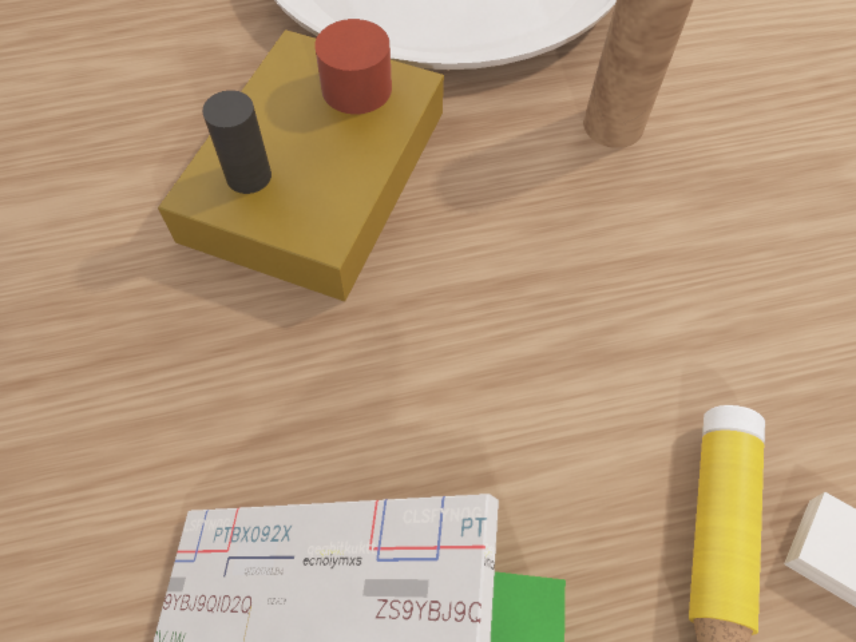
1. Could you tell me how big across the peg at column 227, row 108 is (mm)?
~17 millimeters.
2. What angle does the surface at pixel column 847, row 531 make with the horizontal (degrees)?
~0 degrees.
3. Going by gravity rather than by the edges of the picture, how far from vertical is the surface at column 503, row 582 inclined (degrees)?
~90 degrees.
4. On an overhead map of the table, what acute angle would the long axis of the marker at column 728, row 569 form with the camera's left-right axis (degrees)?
~76 degrees.
